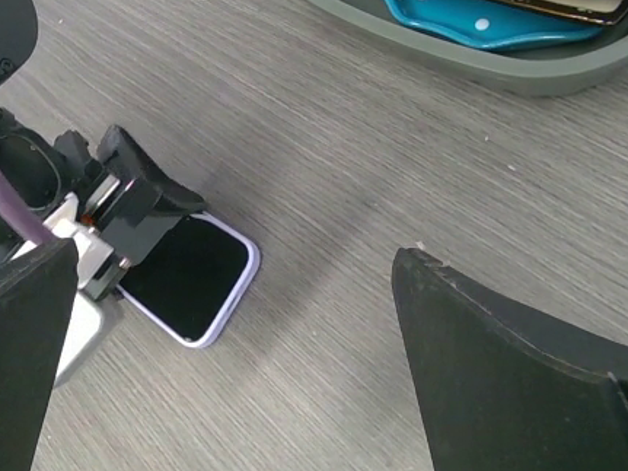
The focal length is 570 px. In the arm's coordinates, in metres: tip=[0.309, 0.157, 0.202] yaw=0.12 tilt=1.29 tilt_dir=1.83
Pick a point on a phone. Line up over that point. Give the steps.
Phone: pixel (193, 279)
Spot straight below the gripper: (385, 342)
Error right in the image ≈ -0.115 m
Error up in the image ≈ 0.044 m
Image right, in the arm's axes = (cos(yaw), sin(yaw)) = (cos(0.12), sin(0.12)) = (0.993, 0.120)
Image up, in the arm's axes = (-sin(yaw), cos(yaw)) = (-0.120, 0.993)
Move = error right * image right + error up * image up = -0.115 * (0.993, 0.120) + 0.044 * (-0.120, 0.993) = (-0.119, 0.030) m
Goal = tip + move = (0.309, 0.157) + (-0.119, 0.030) = (0.190, 0.187) m
Length of the move = sqrt((-0.119)^2 + 0.030^2) = 0.123 m
Lined up already (within 0.02 m)? 0.123 >= 0.02, so no
